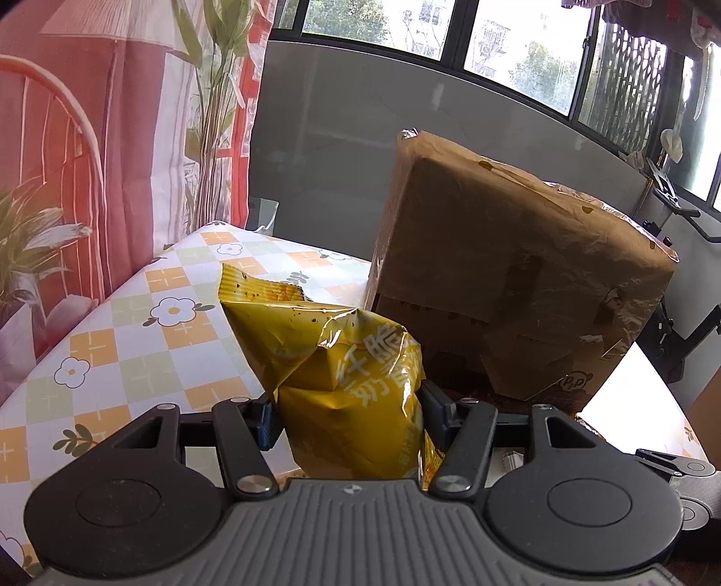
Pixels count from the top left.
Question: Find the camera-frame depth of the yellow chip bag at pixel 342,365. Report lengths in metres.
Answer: 0.11 metres

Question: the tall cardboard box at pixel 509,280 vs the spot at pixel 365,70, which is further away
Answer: the spot at pixel 365,70

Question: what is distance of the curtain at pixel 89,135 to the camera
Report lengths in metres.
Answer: 0.25 metres

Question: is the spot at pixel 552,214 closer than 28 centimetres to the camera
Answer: yes

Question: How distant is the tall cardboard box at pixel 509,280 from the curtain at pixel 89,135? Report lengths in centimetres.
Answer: 45 centimetres

